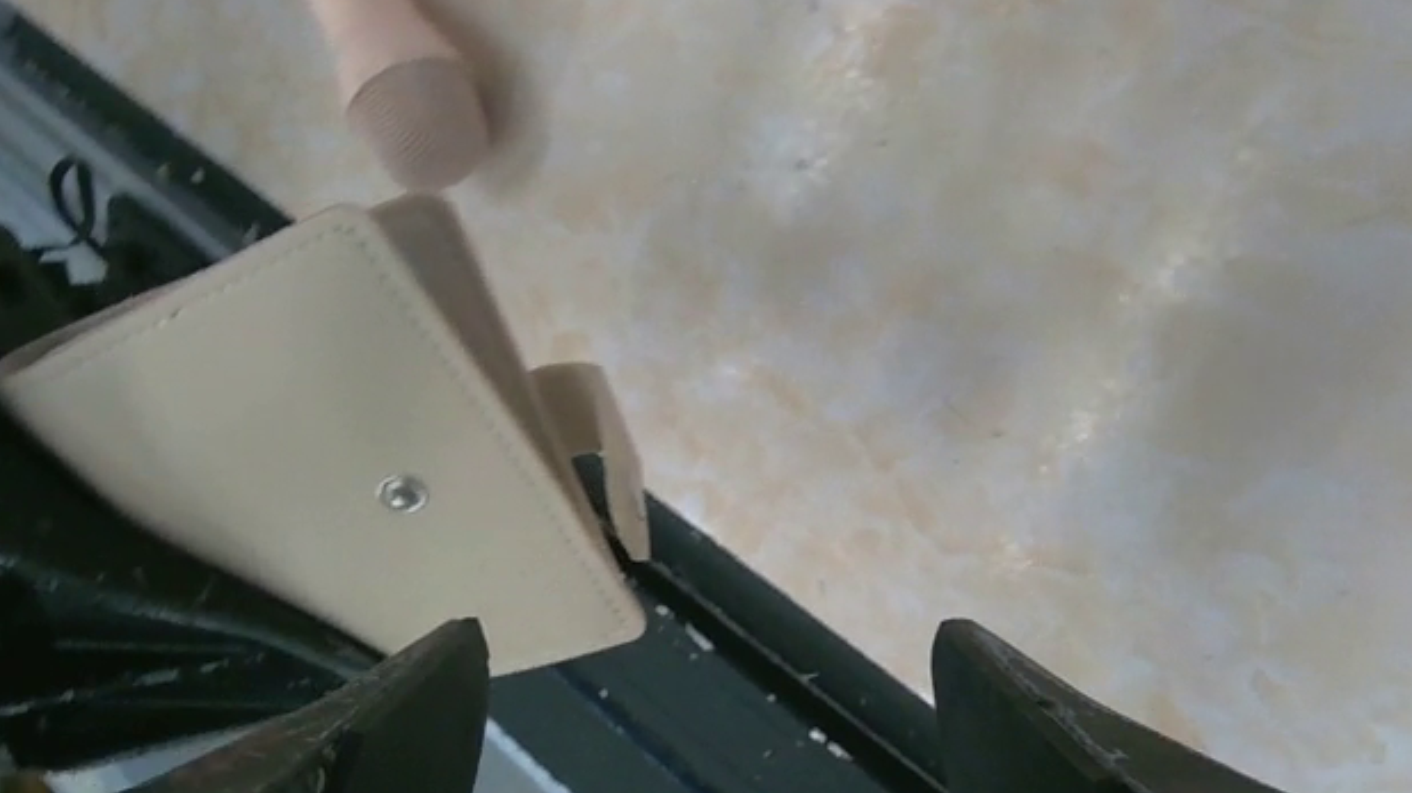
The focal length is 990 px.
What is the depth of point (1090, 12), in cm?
25.1
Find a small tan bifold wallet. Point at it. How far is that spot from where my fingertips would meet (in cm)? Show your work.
Where the fingertips would meet: at (709, 637), depth ≈ 14.9 cm
Small tan bifold wallet: at (295, 407), depth ≈ 16.6 cm
Forward = object depth - fingertip depth = 16.6 - 14.9 = 1.7 cm
Right of the fingertips ≈ -7.0 cm
Down from the fingertips ≈ -3.6 cm
Total distance = √(forward² + right² + down²) = √(1.7² + (-7.0)² + (-3.6)²) = 8.1 cm
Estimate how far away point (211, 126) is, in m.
0.480
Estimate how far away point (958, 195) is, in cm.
28.2
